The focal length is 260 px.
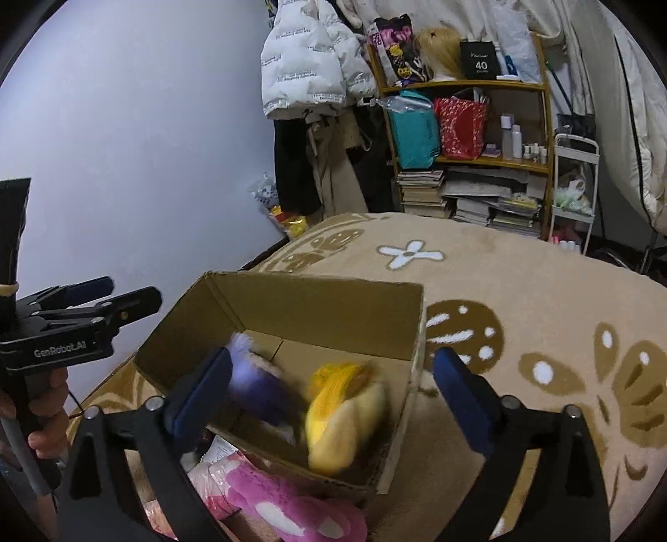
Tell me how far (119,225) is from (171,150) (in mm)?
391

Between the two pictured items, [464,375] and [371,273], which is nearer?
[464,375]

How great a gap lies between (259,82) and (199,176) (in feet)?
1.953

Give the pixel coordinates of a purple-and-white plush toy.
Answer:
(259,384)

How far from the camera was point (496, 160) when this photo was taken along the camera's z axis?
788mm

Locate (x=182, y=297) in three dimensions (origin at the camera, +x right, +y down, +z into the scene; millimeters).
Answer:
(-167, 24, 250)

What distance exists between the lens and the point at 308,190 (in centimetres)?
110.5

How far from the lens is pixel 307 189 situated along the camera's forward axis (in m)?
1.105

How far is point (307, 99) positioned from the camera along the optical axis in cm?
69.9

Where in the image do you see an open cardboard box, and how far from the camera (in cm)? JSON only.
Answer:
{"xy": [313, 309], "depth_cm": 24.6}

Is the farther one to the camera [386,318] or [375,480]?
[386,318]

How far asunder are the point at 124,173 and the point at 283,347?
1.035m

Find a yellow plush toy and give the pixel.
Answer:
(342, 413)

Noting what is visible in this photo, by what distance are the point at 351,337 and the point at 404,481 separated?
152mm

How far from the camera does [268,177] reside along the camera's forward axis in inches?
47.20

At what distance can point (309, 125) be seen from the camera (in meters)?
0.945

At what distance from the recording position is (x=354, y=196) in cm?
113.8

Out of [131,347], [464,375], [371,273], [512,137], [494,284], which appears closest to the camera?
[464,375]

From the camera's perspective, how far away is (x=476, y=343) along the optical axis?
0.803ft

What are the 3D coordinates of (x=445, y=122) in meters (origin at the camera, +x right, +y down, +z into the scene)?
(0.440, -0.602, 0.802)
